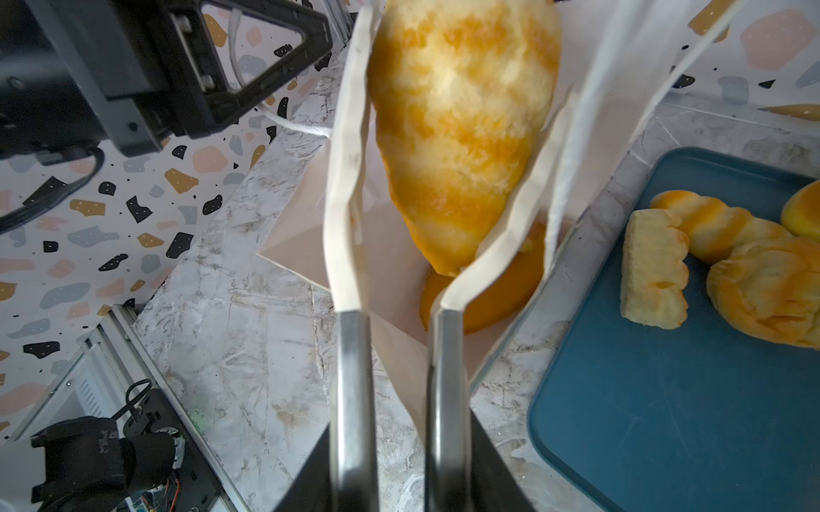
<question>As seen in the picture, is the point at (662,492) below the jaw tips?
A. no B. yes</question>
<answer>B. yes</answer>
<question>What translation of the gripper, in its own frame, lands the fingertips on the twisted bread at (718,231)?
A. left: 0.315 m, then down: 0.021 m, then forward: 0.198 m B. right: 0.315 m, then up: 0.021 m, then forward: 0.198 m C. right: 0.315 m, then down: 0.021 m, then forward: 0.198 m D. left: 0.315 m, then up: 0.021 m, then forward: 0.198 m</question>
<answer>C. right: 0.315 m, then down: 0.021 m, then forward: 0.198 m</answer>
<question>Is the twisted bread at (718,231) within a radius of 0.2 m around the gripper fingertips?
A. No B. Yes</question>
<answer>A. No</answer>
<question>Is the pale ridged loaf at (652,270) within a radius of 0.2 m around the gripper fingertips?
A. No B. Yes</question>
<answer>A. No</answer>
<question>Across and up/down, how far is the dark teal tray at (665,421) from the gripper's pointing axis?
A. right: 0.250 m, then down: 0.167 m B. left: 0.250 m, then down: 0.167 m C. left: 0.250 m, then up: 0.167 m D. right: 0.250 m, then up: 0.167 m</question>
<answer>A. right: 0.250 m, then down: 0.167 m</answer>
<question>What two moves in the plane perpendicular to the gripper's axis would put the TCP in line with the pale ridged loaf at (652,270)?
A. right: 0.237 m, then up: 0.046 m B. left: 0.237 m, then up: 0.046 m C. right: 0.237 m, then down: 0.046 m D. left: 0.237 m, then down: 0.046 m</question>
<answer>C. right: 0.237 m, then down: 0.046 m</answer>
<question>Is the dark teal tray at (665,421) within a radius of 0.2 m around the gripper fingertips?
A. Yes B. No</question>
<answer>B. No</answer>
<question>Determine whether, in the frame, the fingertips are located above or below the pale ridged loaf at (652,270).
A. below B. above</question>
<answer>A. below</answer>
